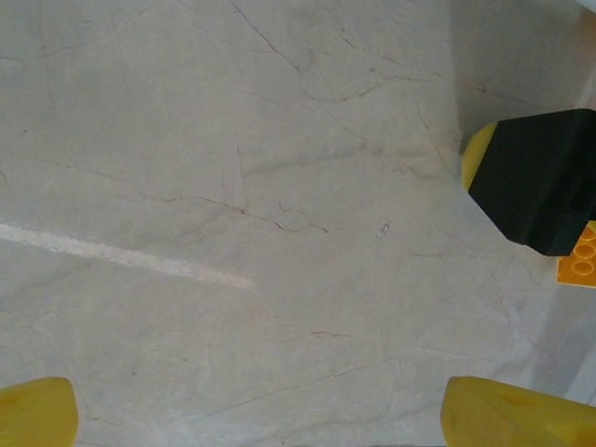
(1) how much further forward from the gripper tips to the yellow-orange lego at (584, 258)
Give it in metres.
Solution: Looks like 0.202 metres.
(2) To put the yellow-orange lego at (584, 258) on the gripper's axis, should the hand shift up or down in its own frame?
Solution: Move down.
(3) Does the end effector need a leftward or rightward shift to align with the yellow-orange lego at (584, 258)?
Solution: Looks like right.
